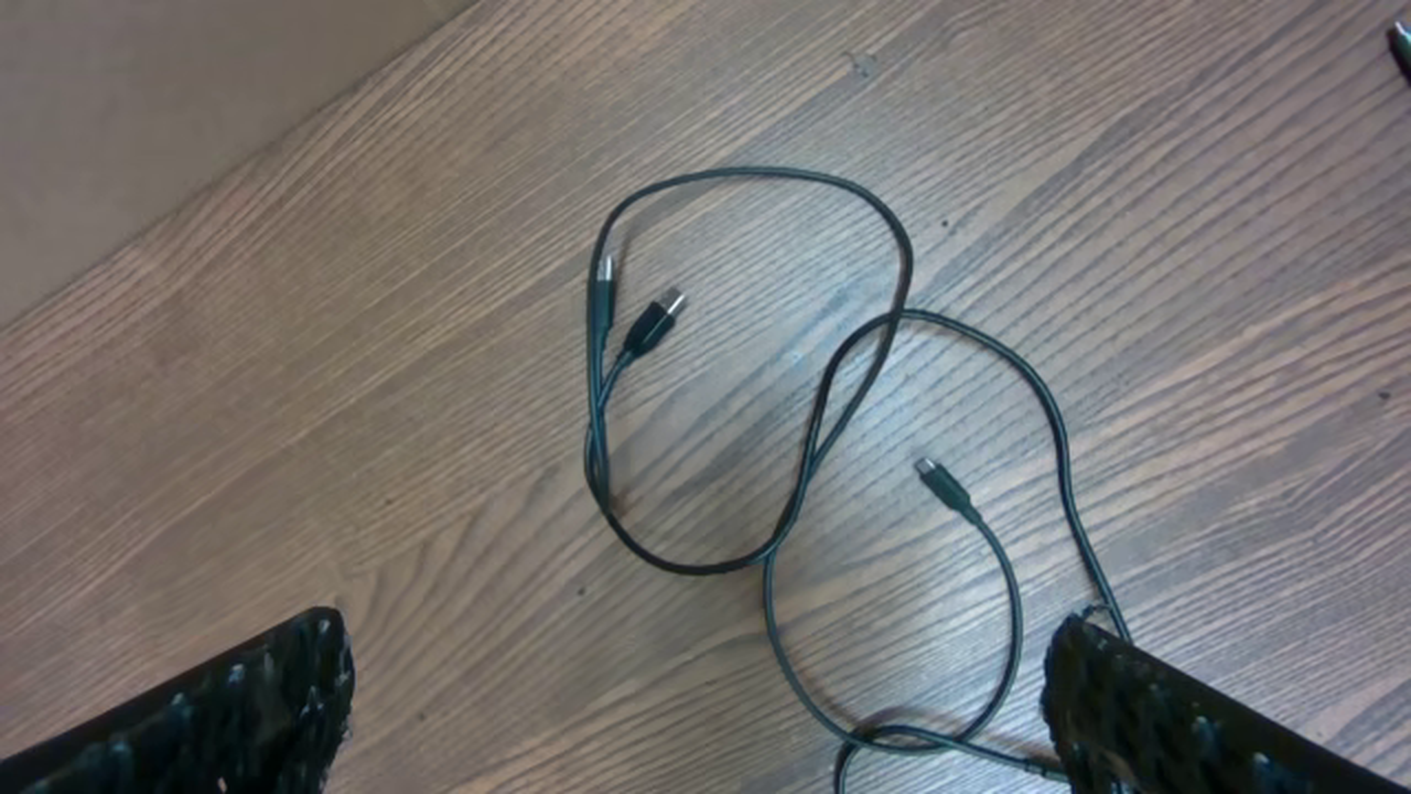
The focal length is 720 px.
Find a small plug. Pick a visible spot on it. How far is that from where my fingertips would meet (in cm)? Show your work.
Where the fingertips would meet: pixel (700, 652), depth ≈ 9.5 cm
Small plug: pixel (653, 323), depth ≈ 37.6 cm
Ahead = object depth - fingertip depth = 37.6 - 9.5 = 28.1 cm
Right of the fingertips ≈ -2.7 cm
Down from the fingertips ≈ -7.3 cm
Straight-line distance = sqrt(ahead^2 + right^2 + down^2) = sqrt(28.1^2 + (-2.7)^2 + (-7.3)^2) = 29.2 cm
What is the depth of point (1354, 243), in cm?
33.5
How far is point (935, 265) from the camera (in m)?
0.36
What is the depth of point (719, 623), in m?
0.37
